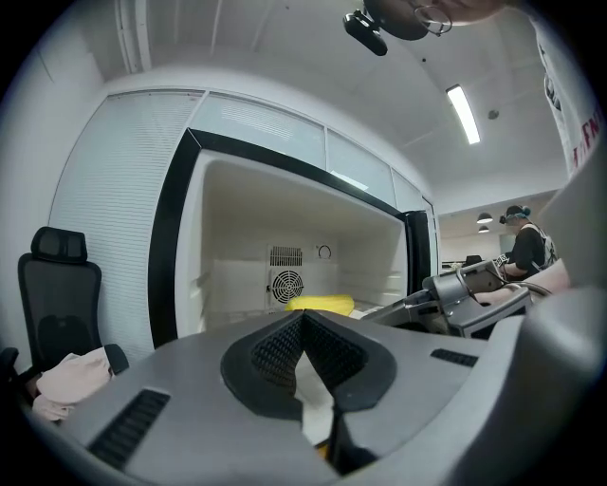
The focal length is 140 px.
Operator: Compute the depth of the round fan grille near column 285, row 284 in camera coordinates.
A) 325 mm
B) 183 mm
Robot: A
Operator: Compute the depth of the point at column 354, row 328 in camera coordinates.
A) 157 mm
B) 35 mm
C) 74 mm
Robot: C
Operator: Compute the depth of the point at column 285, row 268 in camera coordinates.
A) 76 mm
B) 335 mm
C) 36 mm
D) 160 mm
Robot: B
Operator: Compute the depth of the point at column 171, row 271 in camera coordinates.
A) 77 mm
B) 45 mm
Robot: A
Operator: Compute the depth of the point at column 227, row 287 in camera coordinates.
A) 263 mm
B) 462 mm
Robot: A
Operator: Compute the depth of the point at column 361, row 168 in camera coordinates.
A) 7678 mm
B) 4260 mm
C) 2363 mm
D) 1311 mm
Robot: D
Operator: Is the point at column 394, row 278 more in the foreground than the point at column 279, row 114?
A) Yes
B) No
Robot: A
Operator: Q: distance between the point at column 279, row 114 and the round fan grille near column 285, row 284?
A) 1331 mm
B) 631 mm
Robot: A
